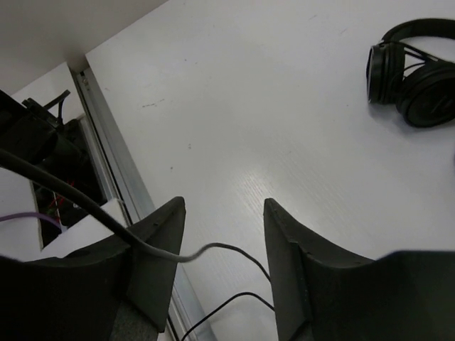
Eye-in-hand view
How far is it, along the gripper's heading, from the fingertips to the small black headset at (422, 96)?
6.2 inches
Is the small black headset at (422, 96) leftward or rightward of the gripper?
right
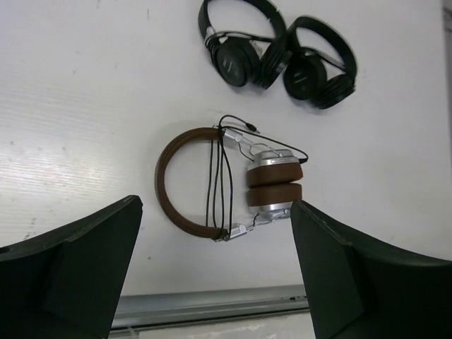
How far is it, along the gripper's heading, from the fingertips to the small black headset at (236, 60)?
10.7 inches
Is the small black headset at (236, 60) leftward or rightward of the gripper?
right
